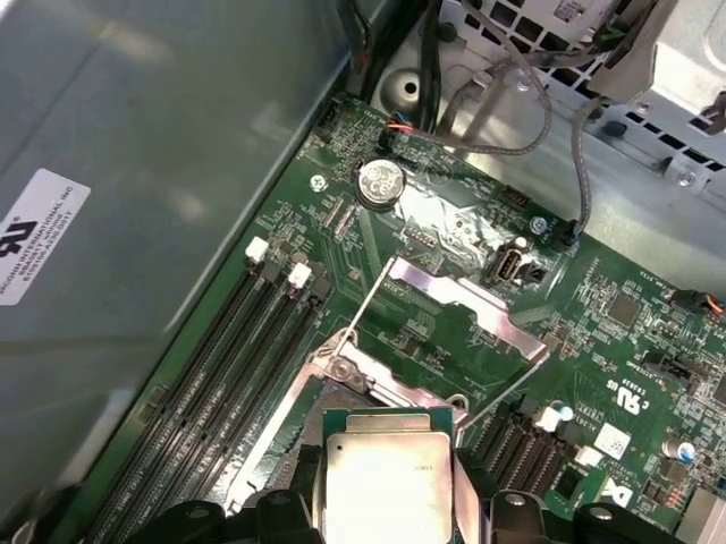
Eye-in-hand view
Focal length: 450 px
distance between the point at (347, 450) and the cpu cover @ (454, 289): 6 cm
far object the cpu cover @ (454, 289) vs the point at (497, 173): the point at (497, 173)
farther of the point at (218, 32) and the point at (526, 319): the point at (526, 319)
